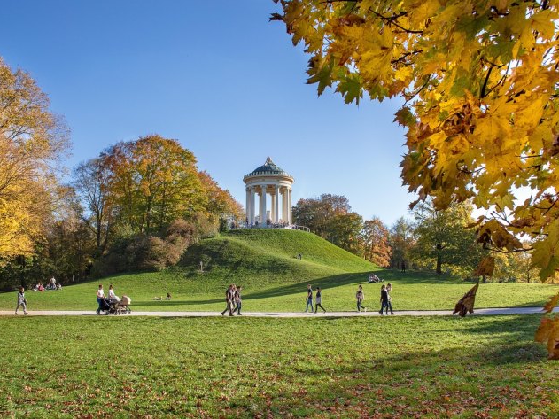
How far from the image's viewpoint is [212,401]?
6713mm

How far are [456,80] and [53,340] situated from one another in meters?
13.5

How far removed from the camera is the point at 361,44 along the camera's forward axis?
74.2 inches

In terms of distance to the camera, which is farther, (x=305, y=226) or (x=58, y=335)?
(x=305, y=226)

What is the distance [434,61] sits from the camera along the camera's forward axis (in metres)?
1.85

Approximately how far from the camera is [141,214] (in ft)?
154

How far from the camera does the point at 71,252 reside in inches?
1840

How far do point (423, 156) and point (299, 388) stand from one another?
6.17m

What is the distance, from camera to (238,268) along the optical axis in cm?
4102

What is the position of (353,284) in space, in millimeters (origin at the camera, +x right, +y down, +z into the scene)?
(5460, 5507, 31556)

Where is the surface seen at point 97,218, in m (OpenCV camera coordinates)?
(-19.44, 0.96, 48.21)

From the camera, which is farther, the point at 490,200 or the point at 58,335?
the point at 58,335

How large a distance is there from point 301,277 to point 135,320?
2207 cm

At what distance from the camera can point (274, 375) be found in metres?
8.12

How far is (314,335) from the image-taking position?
41.0 feet

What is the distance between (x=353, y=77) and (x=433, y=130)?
60 centimetres

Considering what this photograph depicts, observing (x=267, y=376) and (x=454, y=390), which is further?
(x=267, y=376)

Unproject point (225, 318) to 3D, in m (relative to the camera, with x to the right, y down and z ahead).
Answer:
(-2.04, 4.15, 16.75)

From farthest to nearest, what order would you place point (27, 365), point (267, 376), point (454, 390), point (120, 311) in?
point (120, 311)
point (27, 365)
point (267, 376)
point (454, 390)

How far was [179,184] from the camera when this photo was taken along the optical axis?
158ft

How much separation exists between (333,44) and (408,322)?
546 inches

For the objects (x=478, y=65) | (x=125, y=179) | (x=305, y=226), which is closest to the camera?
(x=478, y=65)

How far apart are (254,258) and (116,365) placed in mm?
34438
